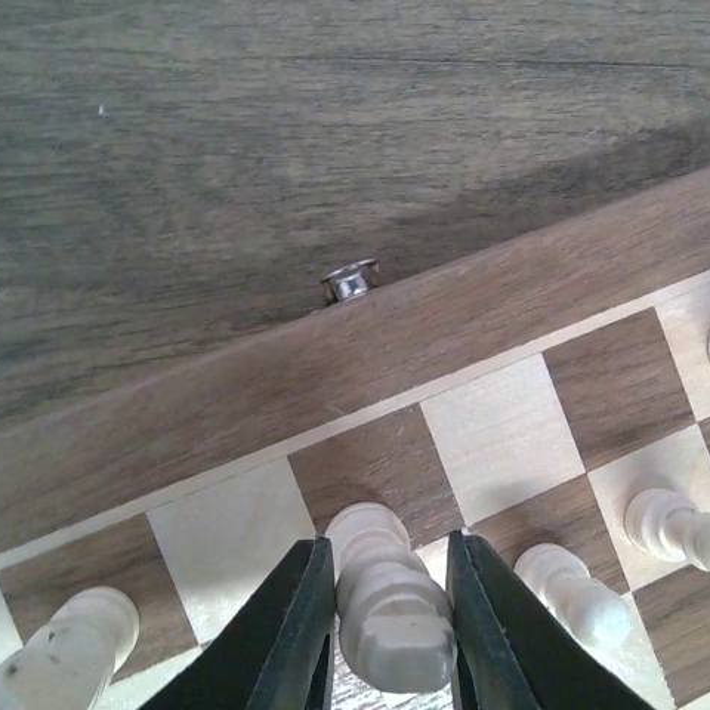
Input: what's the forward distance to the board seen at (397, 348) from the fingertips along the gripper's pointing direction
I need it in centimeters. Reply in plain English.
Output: Measured along the approach axis, the fingertips are short of the board seen at (397, 348) by 4.5 cm.
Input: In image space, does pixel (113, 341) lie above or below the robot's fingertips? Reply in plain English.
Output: In the photo, pixel (113, 341) is above the robot's fingertips.
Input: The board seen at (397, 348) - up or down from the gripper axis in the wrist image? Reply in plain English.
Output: For the jaws to point directly at the board seen at (397, 348), the camera frame direction is up.
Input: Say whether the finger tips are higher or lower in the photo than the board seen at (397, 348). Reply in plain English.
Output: In the photo, the finger tips appear lower than the board seen at (397, 348).
